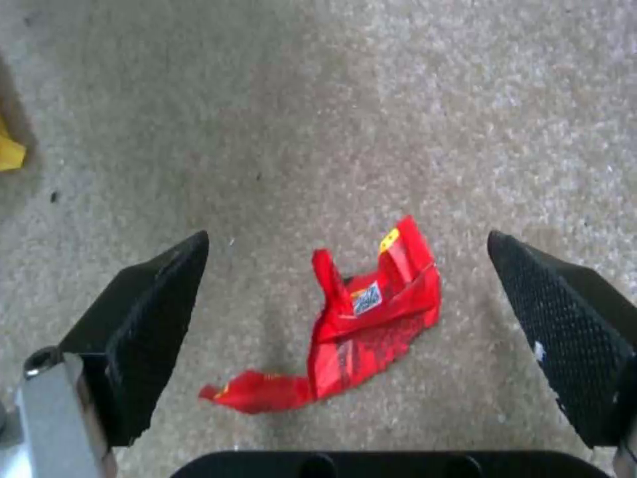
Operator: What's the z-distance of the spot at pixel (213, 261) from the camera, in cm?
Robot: The depth is 17.5 cm.
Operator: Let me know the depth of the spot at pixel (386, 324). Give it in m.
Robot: About 0.148 m.
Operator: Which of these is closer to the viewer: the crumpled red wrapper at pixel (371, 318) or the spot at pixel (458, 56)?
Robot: The crumpled red wrapper at pixel (371, 318), it seems.
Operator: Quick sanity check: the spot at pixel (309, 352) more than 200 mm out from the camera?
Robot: Nope.
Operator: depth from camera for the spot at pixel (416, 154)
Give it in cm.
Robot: About 17.6 cm.
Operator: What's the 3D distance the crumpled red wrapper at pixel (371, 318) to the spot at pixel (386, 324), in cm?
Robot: Close to 0.8 cm.
